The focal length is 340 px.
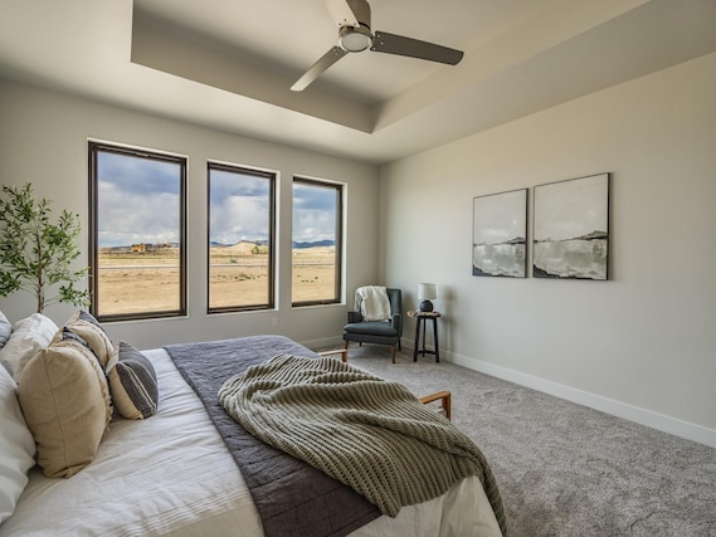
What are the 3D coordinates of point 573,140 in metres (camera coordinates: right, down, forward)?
(1.94, -1.16, 3.18)

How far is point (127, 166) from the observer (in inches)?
139

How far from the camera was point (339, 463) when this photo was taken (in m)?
1.12

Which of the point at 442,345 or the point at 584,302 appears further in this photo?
the point at 442,345

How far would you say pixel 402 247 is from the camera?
4988 mm

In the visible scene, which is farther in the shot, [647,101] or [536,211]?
[536,211]

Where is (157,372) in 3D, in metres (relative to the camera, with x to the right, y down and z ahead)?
(-1.19, 0.62, 1.99)

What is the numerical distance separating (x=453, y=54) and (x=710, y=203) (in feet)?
6.88

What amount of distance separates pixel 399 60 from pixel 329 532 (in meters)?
3.31

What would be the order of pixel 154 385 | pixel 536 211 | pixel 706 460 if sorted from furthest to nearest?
pixel 536 211
pixel 706 460
pixel 154 385

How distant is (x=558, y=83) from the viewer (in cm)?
286

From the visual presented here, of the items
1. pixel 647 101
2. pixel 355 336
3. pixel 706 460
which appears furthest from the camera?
pixel 355 336

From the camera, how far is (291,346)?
257 centimetres

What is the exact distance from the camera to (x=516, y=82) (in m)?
2.82

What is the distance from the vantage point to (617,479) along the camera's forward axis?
206 centimetres

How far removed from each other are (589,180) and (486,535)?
2949mm

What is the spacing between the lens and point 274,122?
364cm

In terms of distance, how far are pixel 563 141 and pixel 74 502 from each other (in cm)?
399

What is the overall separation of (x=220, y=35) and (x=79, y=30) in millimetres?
944

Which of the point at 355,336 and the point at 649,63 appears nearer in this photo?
the point at 649,63

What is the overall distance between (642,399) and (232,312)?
4.06m

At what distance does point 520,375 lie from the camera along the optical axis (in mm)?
3589

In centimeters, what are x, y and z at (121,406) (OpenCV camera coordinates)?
(-102, 59, 143)
